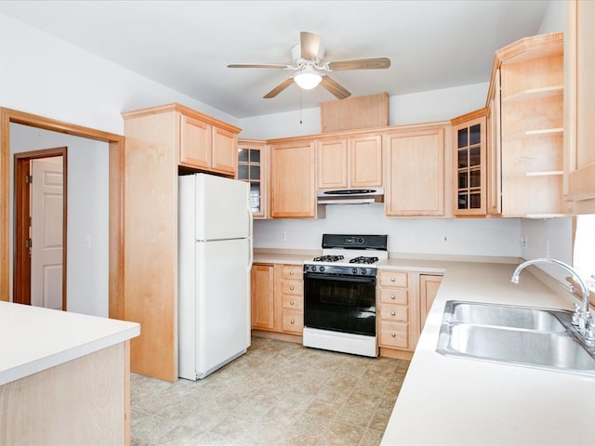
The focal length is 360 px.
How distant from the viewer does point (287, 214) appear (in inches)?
160

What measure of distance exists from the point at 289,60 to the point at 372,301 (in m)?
2.26

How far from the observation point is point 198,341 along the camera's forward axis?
114 inches

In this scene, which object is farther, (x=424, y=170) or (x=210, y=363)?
(x=424, y=170)

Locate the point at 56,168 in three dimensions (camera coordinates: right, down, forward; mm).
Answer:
(-2908, -656, 4371)

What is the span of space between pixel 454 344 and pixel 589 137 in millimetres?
934

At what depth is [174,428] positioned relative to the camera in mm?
2244

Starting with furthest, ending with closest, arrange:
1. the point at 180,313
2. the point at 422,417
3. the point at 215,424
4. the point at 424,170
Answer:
the point at 424,170, the point at 180,313, the point at 215,424, the point at 422,417

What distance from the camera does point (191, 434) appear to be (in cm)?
218

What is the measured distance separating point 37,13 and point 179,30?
0.88m

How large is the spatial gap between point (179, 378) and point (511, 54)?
10.3 ft

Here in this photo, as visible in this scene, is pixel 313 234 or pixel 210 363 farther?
pixel 313 234

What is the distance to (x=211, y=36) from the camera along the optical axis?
2641 mm

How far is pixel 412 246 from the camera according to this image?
3871 millimetres

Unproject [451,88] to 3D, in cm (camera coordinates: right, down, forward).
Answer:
(156, -136, 368)

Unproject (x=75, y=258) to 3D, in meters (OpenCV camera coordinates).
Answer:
(-2.16, 0.35, 3.53)

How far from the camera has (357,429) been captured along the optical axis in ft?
7.35

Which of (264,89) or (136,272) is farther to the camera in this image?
(264,89)

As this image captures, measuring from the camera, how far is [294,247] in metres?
4.45

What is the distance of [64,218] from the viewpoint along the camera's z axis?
3.63 meters

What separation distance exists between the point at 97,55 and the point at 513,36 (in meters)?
3.18

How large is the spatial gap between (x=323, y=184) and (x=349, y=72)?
1.15 m

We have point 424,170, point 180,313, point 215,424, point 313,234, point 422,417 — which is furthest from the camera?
point 313,234
